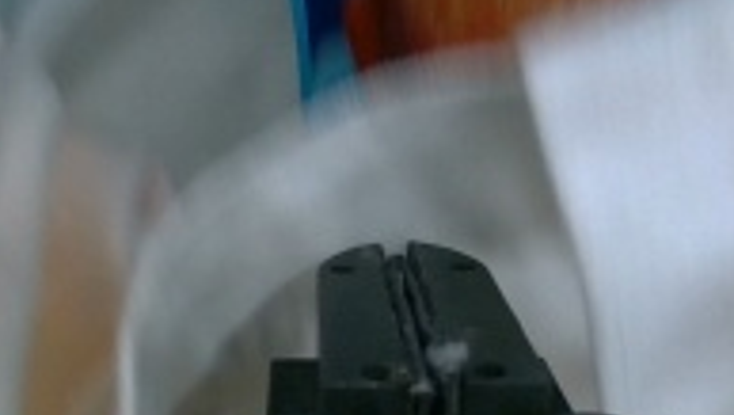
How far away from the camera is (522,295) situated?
13.5 centimetres

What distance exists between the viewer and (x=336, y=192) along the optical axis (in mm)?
130

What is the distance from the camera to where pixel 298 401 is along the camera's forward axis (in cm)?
8.5

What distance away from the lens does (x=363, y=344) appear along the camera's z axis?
0.279 ft

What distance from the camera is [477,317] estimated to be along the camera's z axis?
0.090 m

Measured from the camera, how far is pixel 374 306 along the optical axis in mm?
94

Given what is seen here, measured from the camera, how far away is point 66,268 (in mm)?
189

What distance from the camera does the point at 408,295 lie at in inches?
3.87

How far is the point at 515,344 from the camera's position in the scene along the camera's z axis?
0.084 meters
